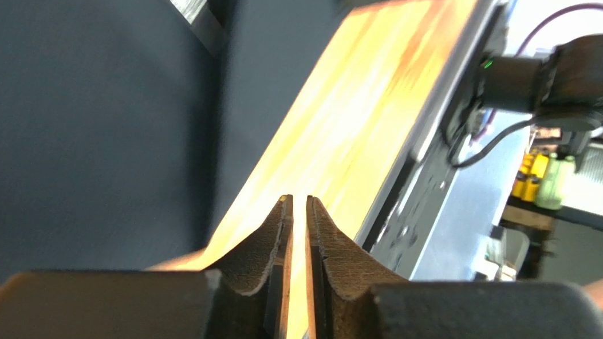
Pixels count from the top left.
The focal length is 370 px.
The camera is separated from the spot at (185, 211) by six inches.
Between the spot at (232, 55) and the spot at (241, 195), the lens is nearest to the spot at (232, 55).
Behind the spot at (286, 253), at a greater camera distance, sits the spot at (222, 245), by three inches.
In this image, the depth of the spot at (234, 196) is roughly seven inches.
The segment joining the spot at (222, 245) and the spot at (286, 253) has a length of four inches.
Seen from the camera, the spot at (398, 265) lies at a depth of fifteen inches.
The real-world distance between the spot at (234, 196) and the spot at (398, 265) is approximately ten inches.
